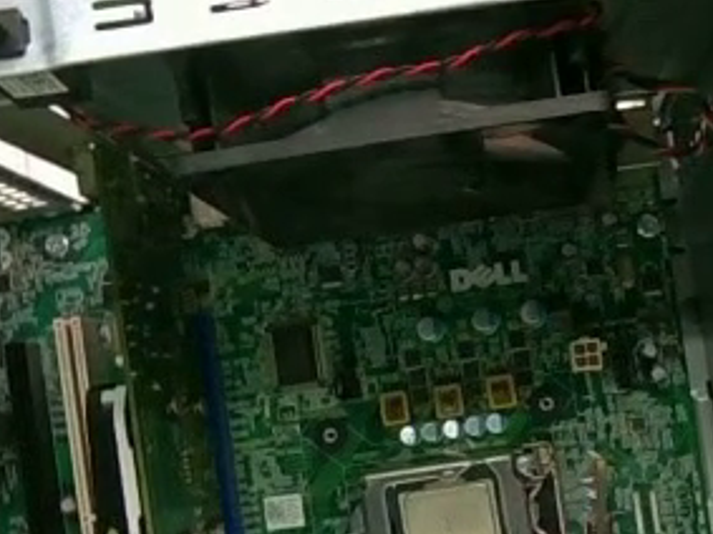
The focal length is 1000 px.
Operator: how far away is the spot at (598, 222) from the camera in this shot
Answer in centimetres. Leave out the unit.
Robot: 34.1
Operator: How far does the camera sit from the spot at (638, 386), in centimetres? Leave out the unit.
Robot: 33.1
Operator: Of the two, the spot at (454, 512) and the spot at (348, 13), which one is farther back?
Robot: spot at (454, 512)
Operator: How far is the spot at (525, 336) from where the picture was taken, in centimetres? Leave out the unit.
Robot: 34.0
Operator: Please tell me the depth of the spot at (263, 424) as seen from the camera. Answer in centimetres. Leave out the unit.
Robot: 35.1
Operator: What depth does the camera see the spot at (192, 416) at, in centimetres? Leave out the unit.
Robot: 32.5
Operator: Could you work out the distance between the spot at (454, 512) and the spot at (263, 424), in centimetres? Leave out the unit.
Robot: 7.3
